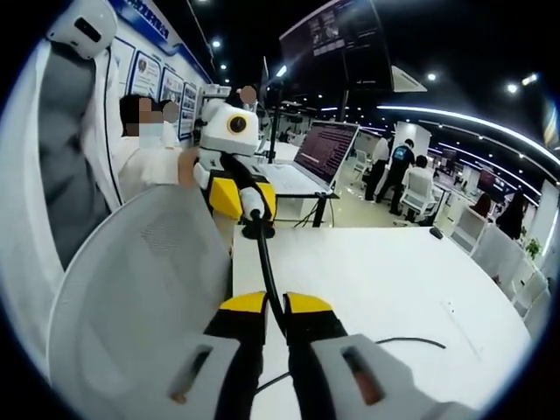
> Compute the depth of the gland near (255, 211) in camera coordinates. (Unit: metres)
Estimated at 0.158 metres.
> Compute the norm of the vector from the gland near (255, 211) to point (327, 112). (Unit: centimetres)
The distance is about 490.8 centimetres.
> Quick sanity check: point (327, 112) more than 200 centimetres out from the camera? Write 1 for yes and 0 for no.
1
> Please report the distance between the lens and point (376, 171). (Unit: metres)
The depth is 3.355 metres.
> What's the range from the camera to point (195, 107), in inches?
Maybe 128.9 inches.
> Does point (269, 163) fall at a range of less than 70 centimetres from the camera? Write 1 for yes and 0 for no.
0
